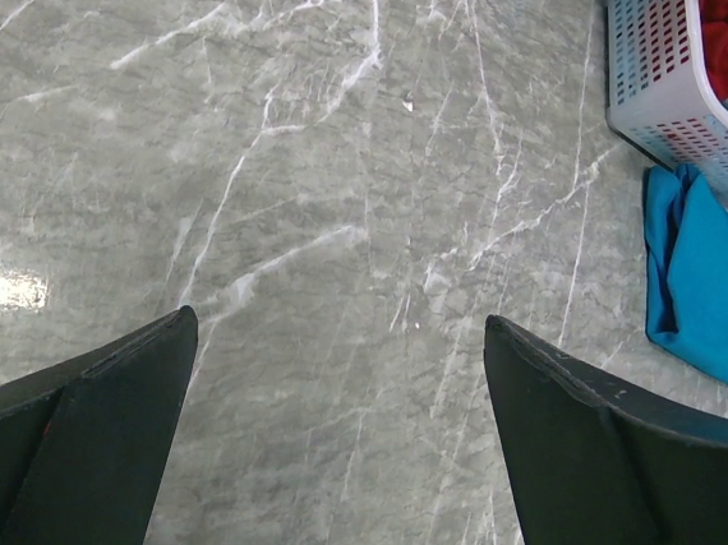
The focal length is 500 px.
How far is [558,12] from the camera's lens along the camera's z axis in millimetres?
503

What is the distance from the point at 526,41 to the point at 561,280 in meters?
0.225

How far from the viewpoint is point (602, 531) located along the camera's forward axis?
3.07 inches

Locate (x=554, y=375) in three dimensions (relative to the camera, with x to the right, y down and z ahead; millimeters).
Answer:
(37, 20, 97)

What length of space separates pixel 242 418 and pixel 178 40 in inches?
8.16

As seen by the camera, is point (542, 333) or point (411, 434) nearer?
point (411, 434)

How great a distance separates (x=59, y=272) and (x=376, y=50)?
0.252m

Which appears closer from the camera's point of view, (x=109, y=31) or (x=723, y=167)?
(x=109, y=31)

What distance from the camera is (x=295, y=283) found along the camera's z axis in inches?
11.27

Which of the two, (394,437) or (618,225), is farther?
(618,225)

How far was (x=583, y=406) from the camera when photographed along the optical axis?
0.084m

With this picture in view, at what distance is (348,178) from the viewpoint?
320 mm

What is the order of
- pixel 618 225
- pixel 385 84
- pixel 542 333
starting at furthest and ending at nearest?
1. pixel 618 225
2. pixel 542 333
3. pixel 385 84

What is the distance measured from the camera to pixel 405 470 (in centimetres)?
30.7

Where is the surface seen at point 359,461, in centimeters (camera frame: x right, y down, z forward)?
(-0.3, 10.9, 29.0)

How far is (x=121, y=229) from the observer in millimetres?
239

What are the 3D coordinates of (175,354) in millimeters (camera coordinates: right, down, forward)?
(-50, 22, 133)

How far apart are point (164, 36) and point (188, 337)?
200mm

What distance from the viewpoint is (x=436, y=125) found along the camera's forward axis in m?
0.374

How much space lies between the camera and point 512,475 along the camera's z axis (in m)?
0.123

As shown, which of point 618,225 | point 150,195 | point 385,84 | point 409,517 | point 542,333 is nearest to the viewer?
point 150,195

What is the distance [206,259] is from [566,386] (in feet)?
0.682

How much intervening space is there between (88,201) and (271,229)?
0.306 feet
